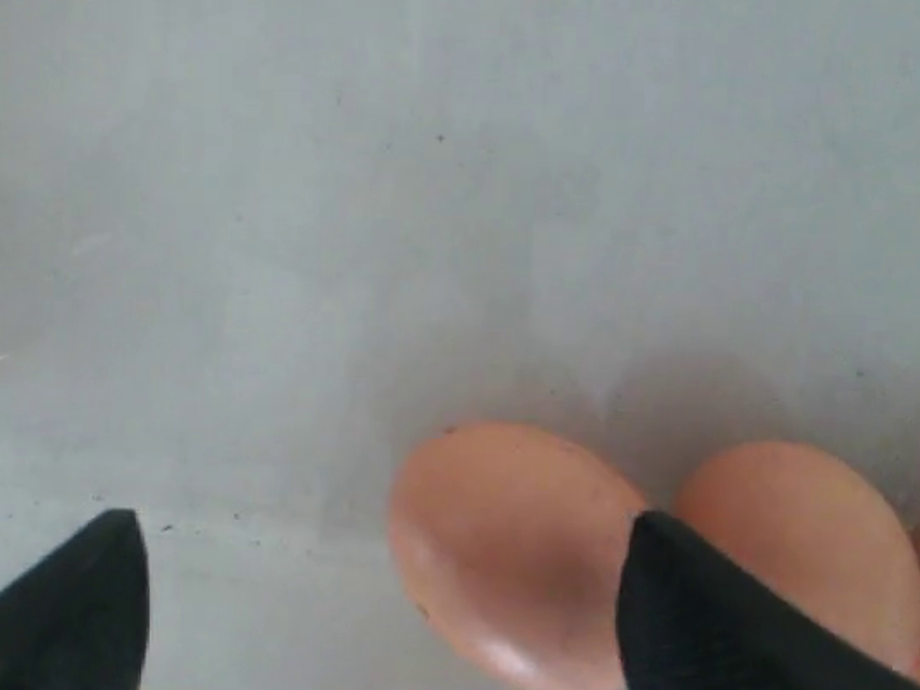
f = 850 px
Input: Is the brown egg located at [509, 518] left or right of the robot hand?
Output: right
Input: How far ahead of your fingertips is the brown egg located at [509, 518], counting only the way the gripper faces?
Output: about 1.6 cm
